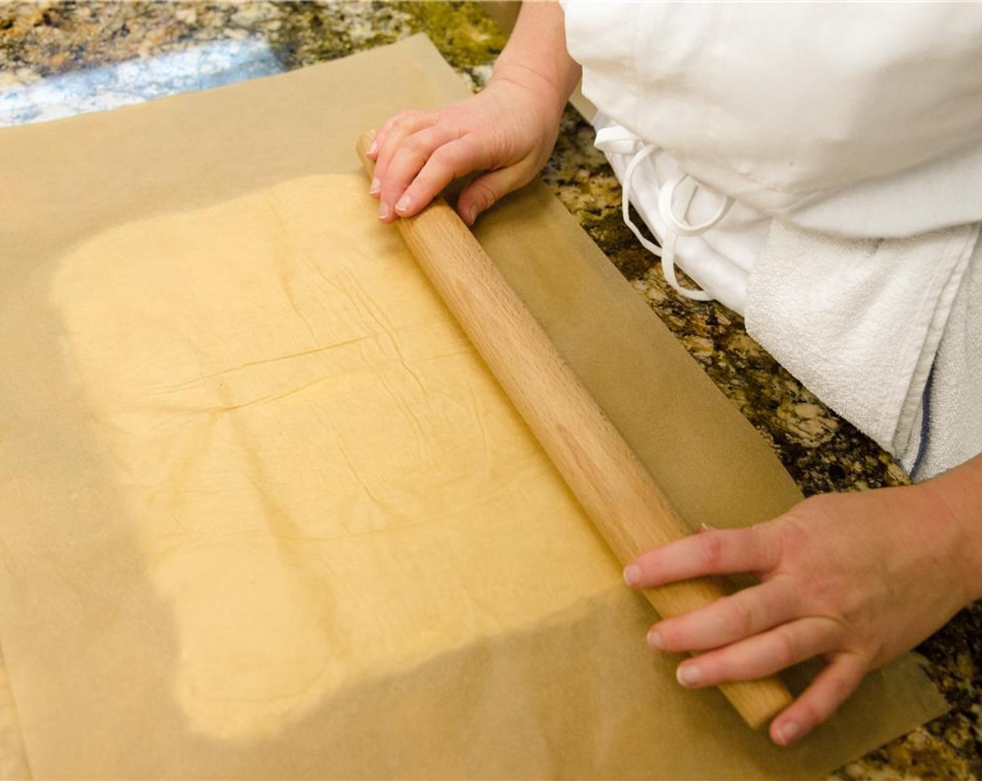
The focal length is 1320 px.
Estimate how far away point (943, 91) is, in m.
0.690
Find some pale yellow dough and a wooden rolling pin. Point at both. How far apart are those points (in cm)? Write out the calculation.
Pale yellow dough: at (312, 450), depth ≈ 76.6 cm
Wooden rolling pin: at (563, 418), depth ≈ 74.8 cm
Gap across the image ≈ 14.6 cm
Depth gap = 76.6 − 74.8 = 1.8 cm
Distance = √(gap across the image² + depth gap²) = √(14.6² + 1.8²) = 14.7 cm
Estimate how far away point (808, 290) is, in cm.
78.7
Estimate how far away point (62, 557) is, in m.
0.723
